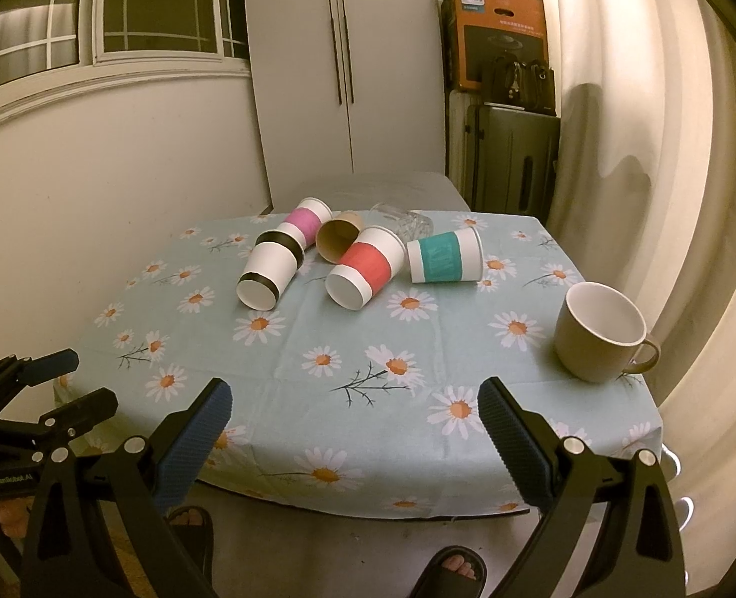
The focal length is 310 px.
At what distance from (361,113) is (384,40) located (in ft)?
1.406

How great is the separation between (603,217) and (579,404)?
2.690ft

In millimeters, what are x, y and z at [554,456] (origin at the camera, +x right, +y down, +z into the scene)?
(50, 42, 63)

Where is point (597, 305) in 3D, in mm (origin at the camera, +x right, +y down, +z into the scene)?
(255, 7, 272)

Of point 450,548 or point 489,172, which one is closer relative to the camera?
point 450,548

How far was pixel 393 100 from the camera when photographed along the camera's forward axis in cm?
130.9

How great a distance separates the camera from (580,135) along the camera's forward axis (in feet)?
2.426

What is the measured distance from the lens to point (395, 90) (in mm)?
1274

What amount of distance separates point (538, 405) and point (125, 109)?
1.172 meters

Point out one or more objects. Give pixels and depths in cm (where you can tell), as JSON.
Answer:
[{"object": "white cupboard", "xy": [339, 64], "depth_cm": 120.3}, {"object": "plain brown cup", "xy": [339, 238], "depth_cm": 45.4}, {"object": "light blue daisy cloth", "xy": [356, 346], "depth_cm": 32.0}, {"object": "clear glass", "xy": [401, 219]}, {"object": "beige mug", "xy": [602, 338], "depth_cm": 20.8}, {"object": "suitcase", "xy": [517, 160], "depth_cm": 97.5}]

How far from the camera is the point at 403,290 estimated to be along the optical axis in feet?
1.291

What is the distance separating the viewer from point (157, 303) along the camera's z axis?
15.77 inches

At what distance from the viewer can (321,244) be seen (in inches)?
17.59

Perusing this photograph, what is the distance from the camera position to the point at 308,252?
1.597ft

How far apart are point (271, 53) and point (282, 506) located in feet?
6.100

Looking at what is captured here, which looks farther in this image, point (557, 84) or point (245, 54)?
point (245, 54)

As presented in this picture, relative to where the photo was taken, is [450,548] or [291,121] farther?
[291,121]

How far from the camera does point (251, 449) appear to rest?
0.230m
